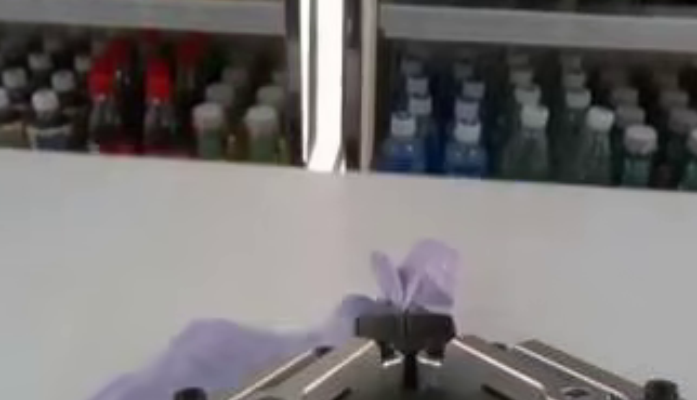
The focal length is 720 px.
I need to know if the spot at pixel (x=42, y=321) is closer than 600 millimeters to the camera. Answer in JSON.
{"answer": true}
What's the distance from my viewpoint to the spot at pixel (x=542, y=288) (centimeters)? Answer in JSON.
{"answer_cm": 28}
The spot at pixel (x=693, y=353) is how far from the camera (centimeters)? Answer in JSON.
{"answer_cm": 25}
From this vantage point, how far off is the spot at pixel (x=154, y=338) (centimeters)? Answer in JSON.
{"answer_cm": 25}
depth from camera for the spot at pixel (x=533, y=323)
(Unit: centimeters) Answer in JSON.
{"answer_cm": 26}
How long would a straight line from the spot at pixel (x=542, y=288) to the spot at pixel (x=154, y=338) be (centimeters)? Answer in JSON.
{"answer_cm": 14}
